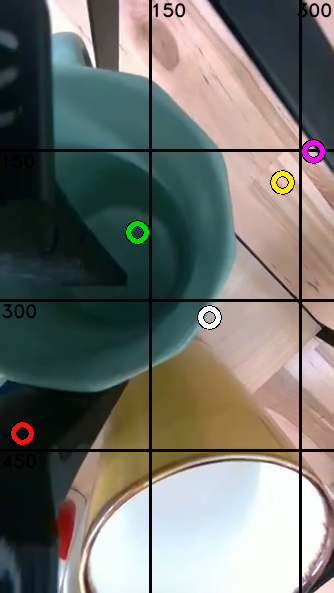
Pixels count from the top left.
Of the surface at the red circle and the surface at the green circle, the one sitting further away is the surface at the green circle.
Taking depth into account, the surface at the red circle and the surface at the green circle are 81 millimeters apart.
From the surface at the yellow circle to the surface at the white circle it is 120 millimeters.
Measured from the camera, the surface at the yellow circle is 229 millimeters away.
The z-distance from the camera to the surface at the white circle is 206 millimeters.
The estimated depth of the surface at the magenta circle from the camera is 225 millimeters.
